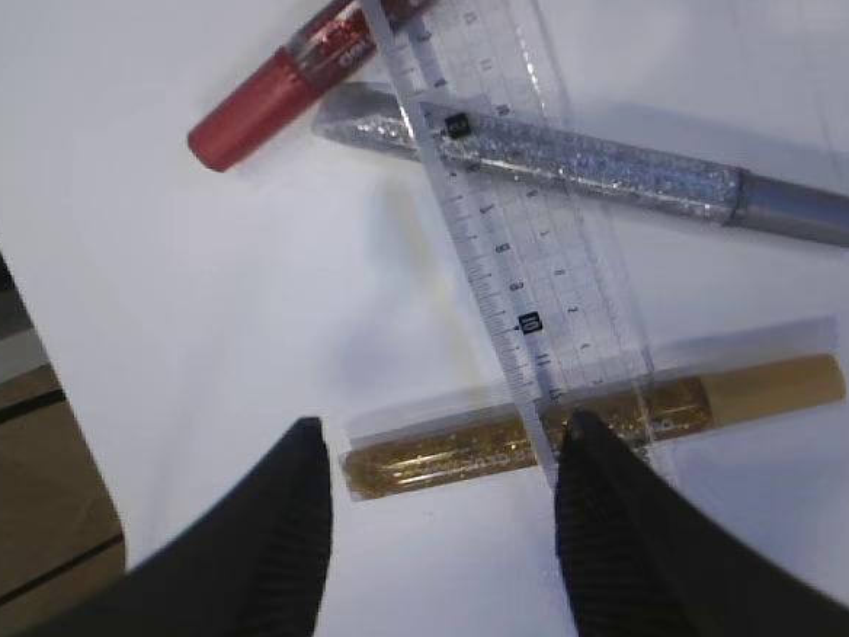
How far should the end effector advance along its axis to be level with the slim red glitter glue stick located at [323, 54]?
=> 6.9 centimeters.
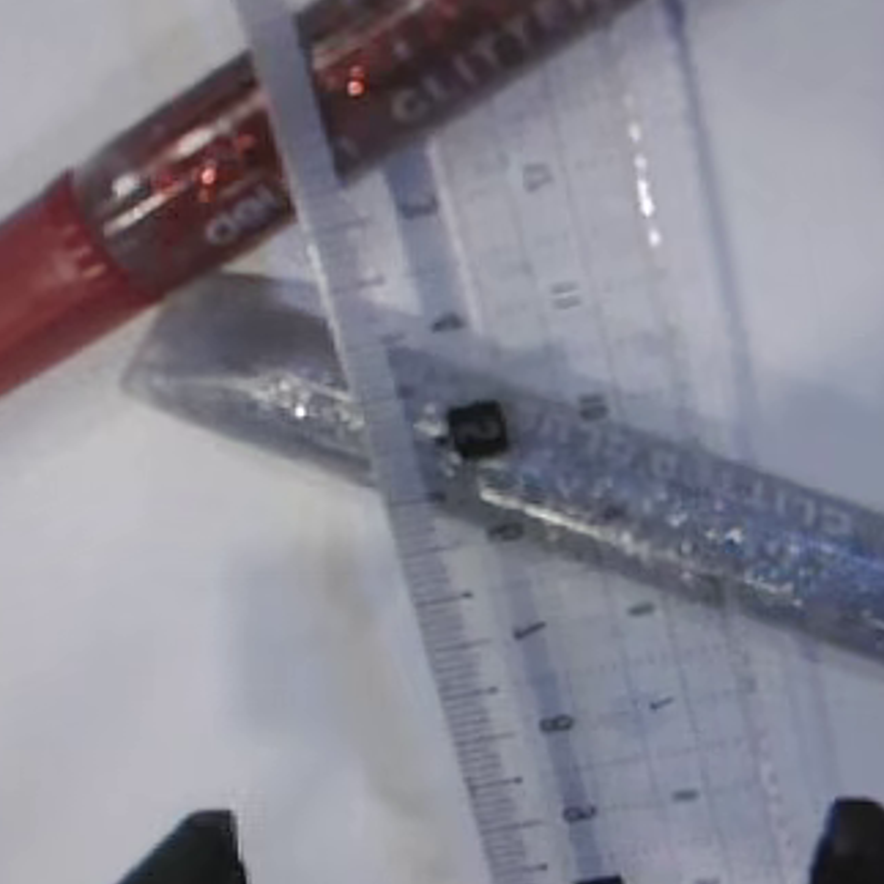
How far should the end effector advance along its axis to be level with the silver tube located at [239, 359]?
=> 2.2 centimeters.
